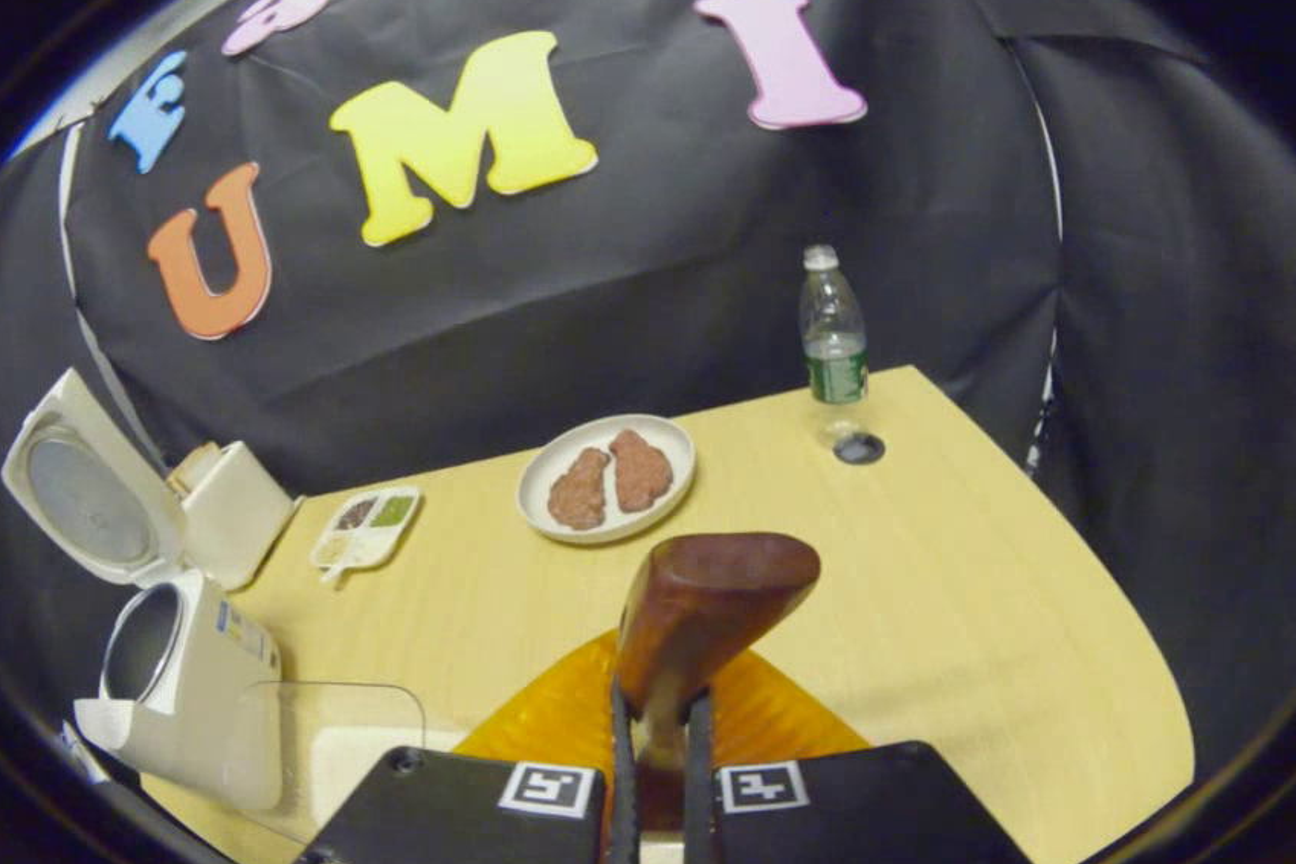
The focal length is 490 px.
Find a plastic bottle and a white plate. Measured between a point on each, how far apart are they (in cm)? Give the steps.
Plastic bottle: at (828, 306), depth ≈ 42.1 cm
White plate: at (597, 432), depth ≈ 61.0 cm
Offset across the image ≈ 26.5 cm
Depth offset = 61.0 - 42.1 = 18.9 cm
Straight-line distance = sqrt(offset across the image^2 + depth offset^2) = sqrt(26.5^2 + 18.9^2) = 32.5 cm
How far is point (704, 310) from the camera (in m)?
0.667
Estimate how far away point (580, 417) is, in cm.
74.0
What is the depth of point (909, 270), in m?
0.630
